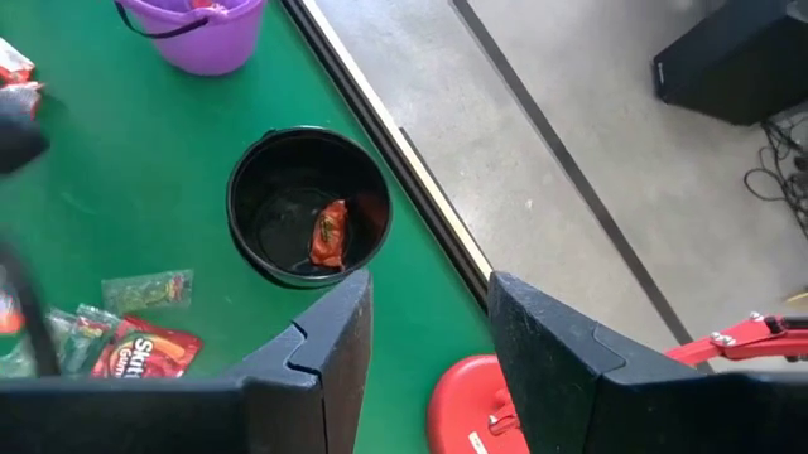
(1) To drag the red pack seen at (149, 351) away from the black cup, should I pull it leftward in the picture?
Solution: Yes.
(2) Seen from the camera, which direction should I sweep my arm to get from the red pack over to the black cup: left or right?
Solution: Right.
